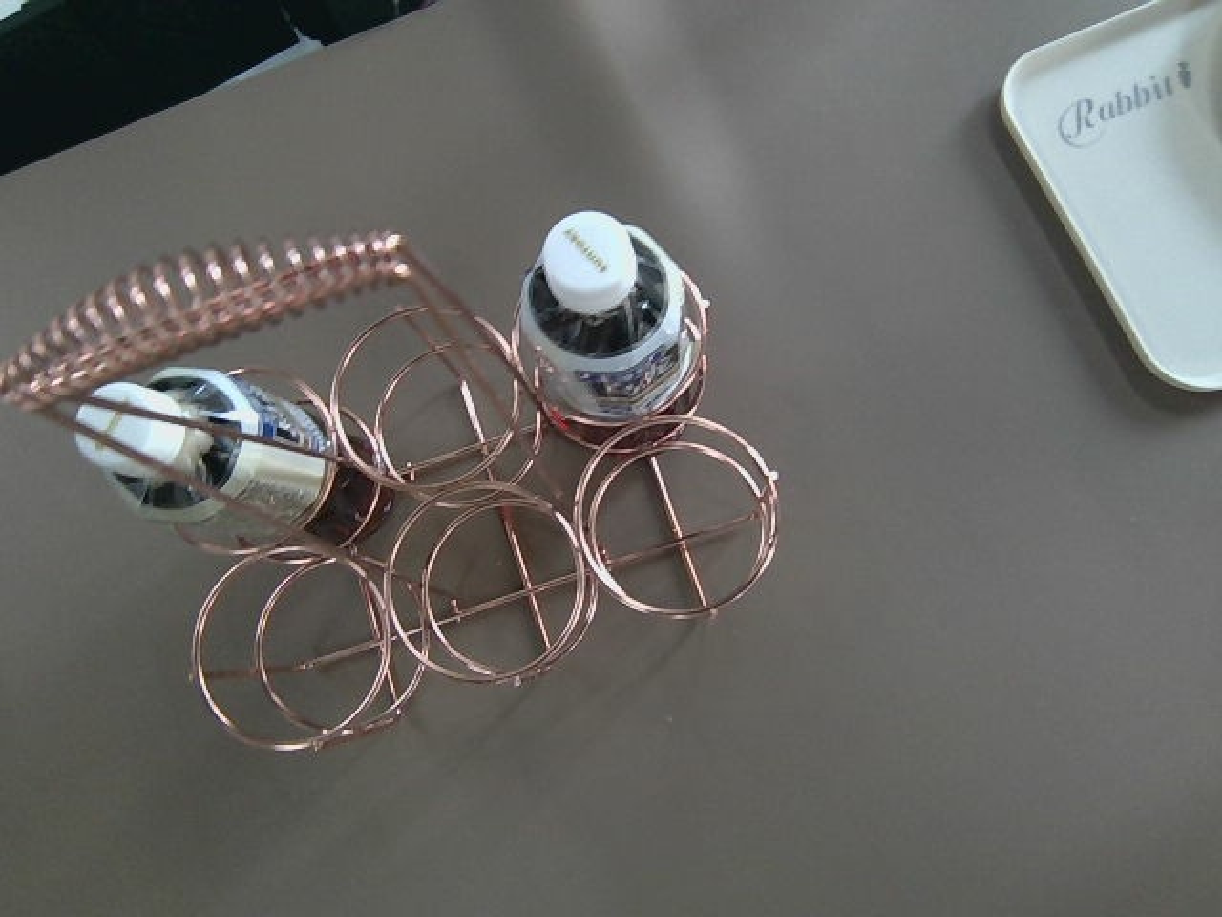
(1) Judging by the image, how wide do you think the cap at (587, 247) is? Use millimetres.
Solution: Somewhere near 31 millimetres.
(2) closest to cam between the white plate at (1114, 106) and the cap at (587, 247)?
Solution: The cap, I think.
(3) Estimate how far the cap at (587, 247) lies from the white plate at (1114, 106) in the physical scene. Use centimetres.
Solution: I'd say 39.4 centimetres.
